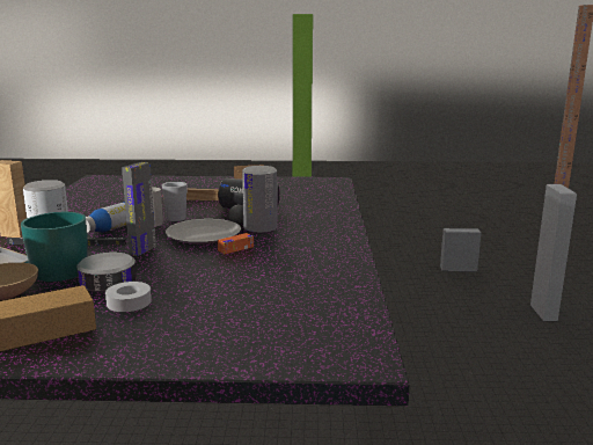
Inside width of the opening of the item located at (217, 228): 13 centimeters
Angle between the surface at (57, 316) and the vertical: 0°
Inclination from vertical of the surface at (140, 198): 0°
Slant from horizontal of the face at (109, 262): 0°
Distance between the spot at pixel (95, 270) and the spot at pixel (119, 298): 8 centimeters
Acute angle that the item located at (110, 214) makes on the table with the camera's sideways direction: 56°
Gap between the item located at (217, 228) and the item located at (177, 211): 4 centimeters
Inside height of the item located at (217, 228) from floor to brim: 1 centimeter
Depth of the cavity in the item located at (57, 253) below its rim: 8 centimeters
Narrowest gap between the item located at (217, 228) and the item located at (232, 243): 2 centimeters
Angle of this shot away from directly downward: 73°
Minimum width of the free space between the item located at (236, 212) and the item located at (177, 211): 10 centimeters
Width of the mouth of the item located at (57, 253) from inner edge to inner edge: 9 centimeters
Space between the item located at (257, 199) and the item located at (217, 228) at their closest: 1 centimeter
